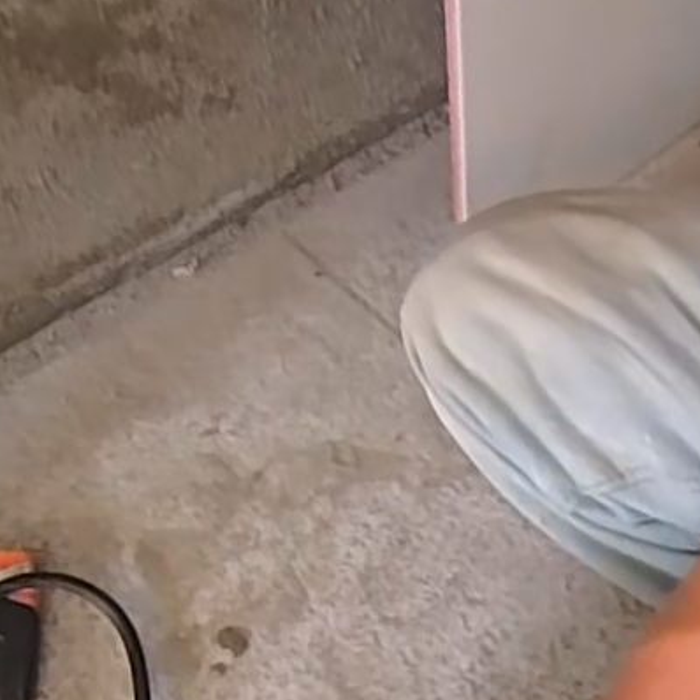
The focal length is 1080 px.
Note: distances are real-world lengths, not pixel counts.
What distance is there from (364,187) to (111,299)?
166 millimetres

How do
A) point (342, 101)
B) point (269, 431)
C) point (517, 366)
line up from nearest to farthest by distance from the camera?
1. point (517, 366)
2. point (269, 431)
3. point (342, 101)

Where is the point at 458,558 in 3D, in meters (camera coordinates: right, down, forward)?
(0.048, 0.092, 0.492)

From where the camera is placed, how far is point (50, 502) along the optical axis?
1.605 feet

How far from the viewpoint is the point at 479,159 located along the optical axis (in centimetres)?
56.2

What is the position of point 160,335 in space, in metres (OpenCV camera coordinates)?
(-0.097, -0.008, 0.550)

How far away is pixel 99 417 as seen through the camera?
51.8cm

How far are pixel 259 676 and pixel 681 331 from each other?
0.720 feet

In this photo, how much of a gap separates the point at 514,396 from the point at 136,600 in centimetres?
18.6

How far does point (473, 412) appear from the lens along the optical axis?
426 mm

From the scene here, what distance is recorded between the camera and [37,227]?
0.494m

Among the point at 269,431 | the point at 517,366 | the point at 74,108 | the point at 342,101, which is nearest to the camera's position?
the point at 517,366

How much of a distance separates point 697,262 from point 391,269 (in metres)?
0.229

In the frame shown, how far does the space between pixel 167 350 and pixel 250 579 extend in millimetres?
130

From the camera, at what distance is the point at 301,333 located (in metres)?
0.559

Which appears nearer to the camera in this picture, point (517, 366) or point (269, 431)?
point (517, 366)

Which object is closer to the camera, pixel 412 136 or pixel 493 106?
pixel 493 106

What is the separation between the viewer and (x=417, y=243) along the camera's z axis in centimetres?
60.3

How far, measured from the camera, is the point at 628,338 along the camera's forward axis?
1.256ft

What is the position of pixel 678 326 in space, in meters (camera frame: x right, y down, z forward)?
(0.113, -0.009, 0.377)

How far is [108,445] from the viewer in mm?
509

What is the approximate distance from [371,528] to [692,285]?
0.188m

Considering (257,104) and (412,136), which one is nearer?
(257,104)
